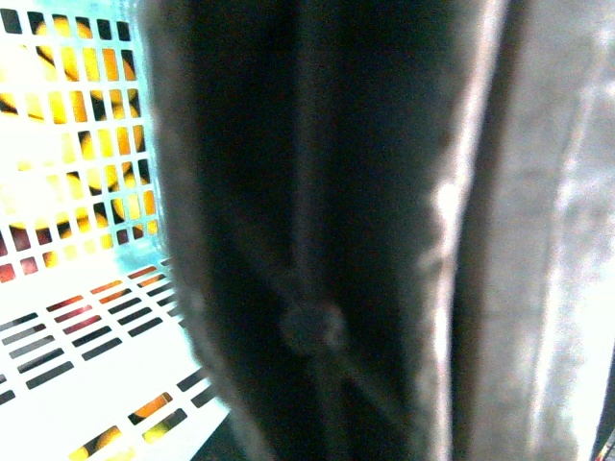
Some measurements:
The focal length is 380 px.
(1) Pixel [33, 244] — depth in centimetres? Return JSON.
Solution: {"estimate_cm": 26}
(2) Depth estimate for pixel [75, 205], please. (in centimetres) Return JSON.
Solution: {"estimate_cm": 27}
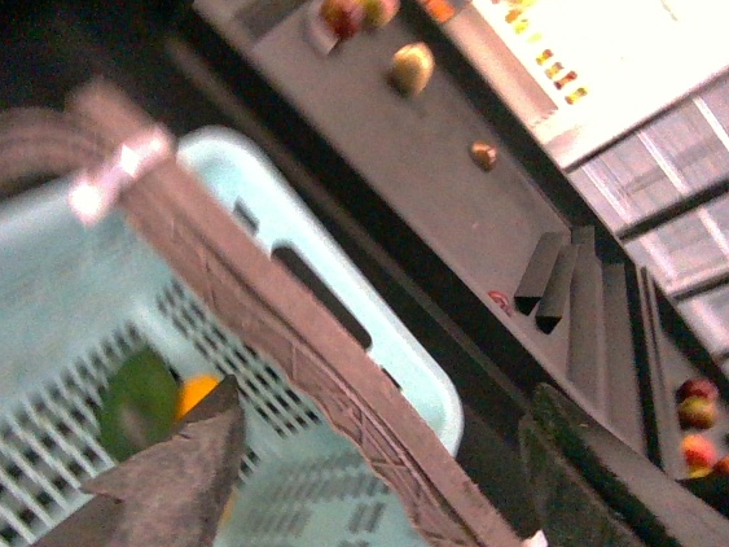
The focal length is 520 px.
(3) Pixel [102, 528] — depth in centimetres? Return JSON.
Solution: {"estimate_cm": 6}
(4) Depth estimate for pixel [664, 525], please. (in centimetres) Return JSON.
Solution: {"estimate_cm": 6}
